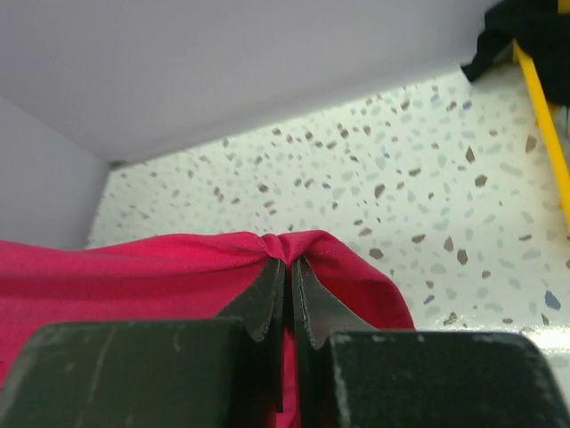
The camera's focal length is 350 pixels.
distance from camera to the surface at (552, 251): 0.41 metres
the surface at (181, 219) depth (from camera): 0.72 metres
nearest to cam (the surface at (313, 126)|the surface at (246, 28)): the surface at (246, 28)
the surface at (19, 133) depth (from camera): 0.77 metres
